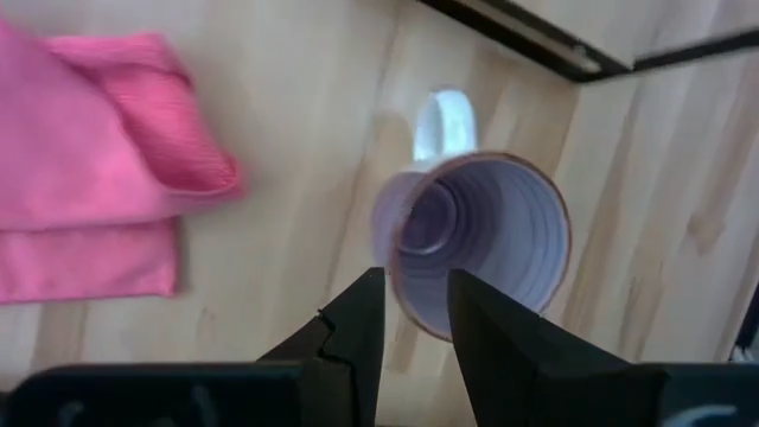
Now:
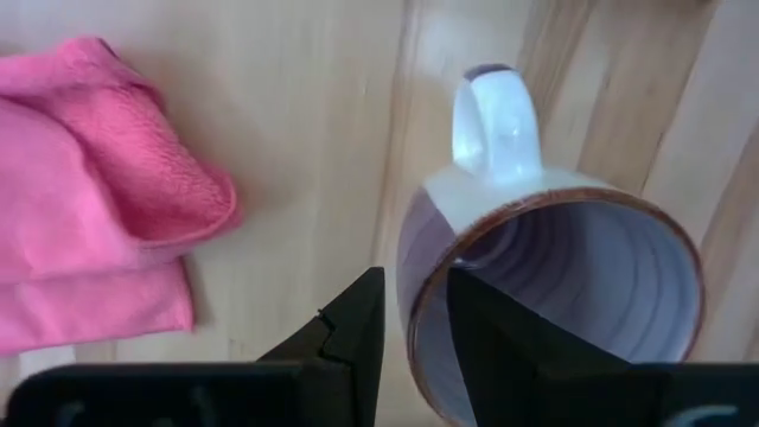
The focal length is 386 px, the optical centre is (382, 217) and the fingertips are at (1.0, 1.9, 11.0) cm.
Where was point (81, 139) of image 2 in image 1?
[122, 110]
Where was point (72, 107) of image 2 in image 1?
[122, 83]
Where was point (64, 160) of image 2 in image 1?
[103, 124]
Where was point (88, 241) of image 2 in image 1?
[103, 195]
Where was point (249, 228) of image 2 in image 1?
[241, 206]
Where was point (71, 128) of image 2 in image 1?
[116, 100]
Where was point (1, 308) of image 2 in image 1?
out of view
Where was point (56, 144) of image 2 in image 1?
[99, 110]
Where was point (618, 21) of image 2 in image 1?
[524, 92]
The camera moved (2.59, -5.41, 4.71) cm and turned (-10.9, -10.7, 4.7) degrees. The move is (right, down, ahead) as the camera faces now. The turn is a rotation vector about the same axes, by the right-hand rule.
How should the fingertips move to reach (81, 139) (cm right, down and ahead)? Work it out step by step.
In image 1: (122, 110)
Lens distortion: small
With the camera's turn undone = (122, 110) rotated by (10.9, 10.7, -4.7) degrees = (193, 60)
Shift in x = 193 − 81 = 112 px
Pixels from centre = 193 − 382 = -189 px
Depth = (focal length × move right − pixels from centre × move ahead) / shift = (386 × 2.59 − (-189) × 4.71) / 112 = (999.74 − (-890.19)) / 112 = 1889.93 / 112 = 16.9 cm
Right of the camera ≈ -13.4 cm
Down from the camera ≈ -3.5 cm
Offset = (right, down, depth) − fingertips = (-13.4, -3.5, 16.9) − (1.0, 1.9, 11.0) = (-14.4, -5.4, 5.9) cm
If I closed now, would that point be between the fingertips? no
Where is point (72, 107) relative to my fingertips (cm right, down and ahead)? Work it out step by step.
In image 1: (122, 83)
Lens distortion: small
With the camera's turn undone = (122, 83) rotated by (10.9, 10.7, -4.7) degrees = (188, 33)
Shift in x = 188 − 72 = 116 px
Pixels from centre = 188 − 382 = -194 px
Depth = (focal length × move right − pixels from centre × move ahead) / shift = (386 × 2.59 − (-194) × 4.71) / 116 = (999.74 − (-913.74)) / 116 = 1913.48 / 116 = 16.5 cm
Right of the camera ≈ -13.5 cm
Down from the camera ≈ -4.8 cm
Offset = (right, down, depth) − fingertips = (-13.5, -4.8, 16.5) − (1.0, 1.9, 11.0) = (-14.5, -6.7, 5.5) cm
If I closed now, would that point be between the fingertips? no
